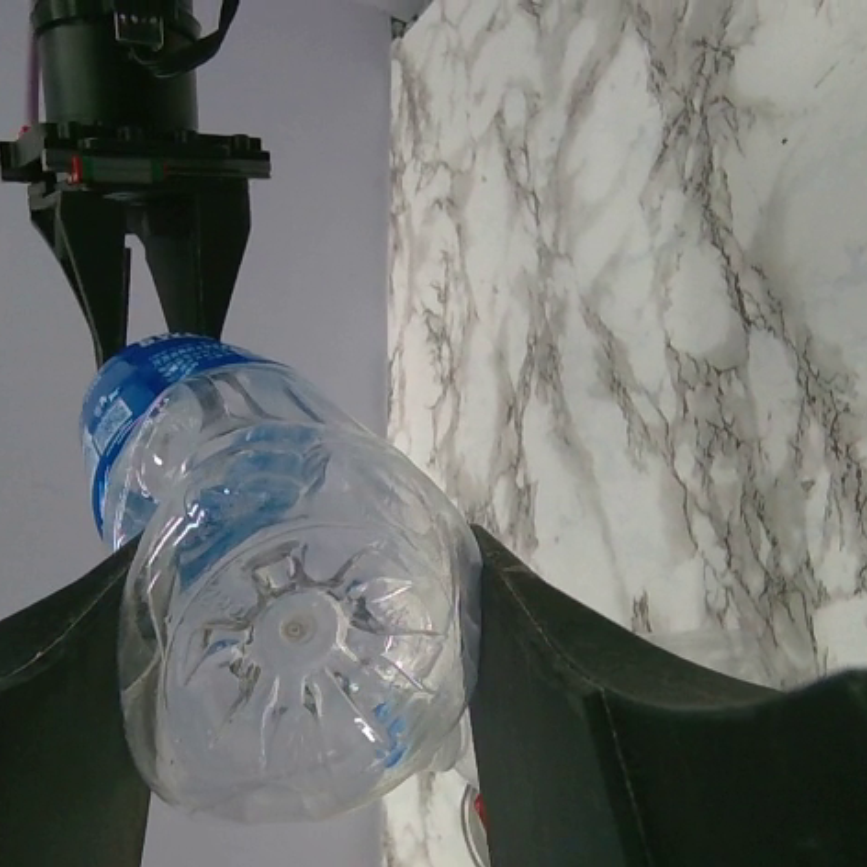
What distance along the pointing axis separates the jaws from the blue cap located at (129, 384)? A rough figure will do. 5 centimetres
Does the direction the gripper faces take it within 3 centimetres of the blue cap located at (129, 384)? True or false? false
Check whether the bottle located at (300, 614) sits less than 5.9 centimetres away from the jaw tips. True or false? true
